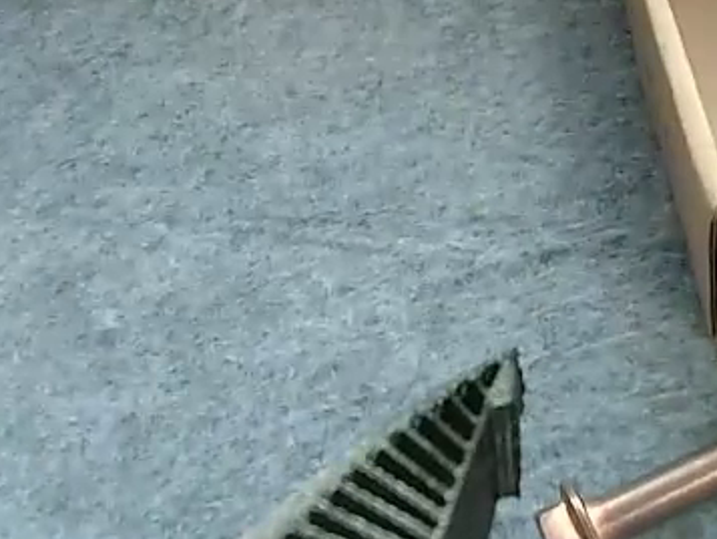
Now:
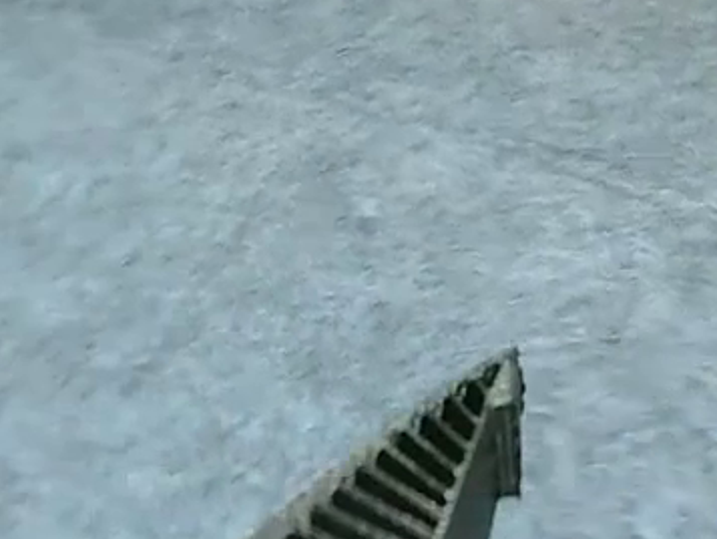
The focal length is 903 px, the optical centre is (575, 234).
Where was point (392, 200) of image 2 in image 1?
[133, 306]
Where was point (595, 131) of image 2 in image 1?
[330, 194]
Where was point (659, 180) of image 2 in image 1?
[397, 229]
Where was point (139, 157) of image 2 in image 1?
out of view
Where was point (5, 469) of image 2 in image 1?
out of view
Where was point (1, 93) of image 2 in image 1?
out of view
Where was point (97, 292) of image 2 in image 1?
out of view
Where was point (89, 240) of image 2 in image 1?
out of view
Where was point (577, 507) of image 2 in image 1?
out of view
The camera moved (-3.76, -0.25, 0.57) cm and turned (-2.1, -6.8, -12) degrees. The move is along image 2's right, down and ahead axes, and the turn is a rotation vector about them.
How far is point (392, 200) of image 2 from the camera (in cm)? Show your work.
Match in image 1: (133, 306)
Lens distortion: small
Corrected for the turn = (133, 306) rotated by (2.1, 6.8, 12) degrees = (257, 192)
Parallax in x = 257 − 392 = -135 px
Pixels from centre = 257 − 575 = -318 px
Depth = (focal length × move right − pixels from centre × move ahead) / parallax = (903 × (-3.76) − (-318) × 0.57) / (-135) = (-3395.28 − (-181.26)) / (-135) = -3214.02 / (-135) = 23.8 cm
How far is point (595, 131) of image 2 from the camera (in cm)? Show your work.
Match in image 1: (330, 194)
Lens distortion: small
Corrected for the turn = (330, 194) rotated by (2.1, 6.8, 12) degrees = (457, 124)
Parallax in x = 457 − 595 = -138 px
Pixels from centre = 457 − 575 = -118 px
Depth = (focal length × move right − pixels from centre × move ahead) / parallax = (903 × (-3.76) − (-118) × 0.57) / (-138) = (-3395.28 − (-67.26)) / (-138) = -3328.02 / (-138) = 24.1 cm
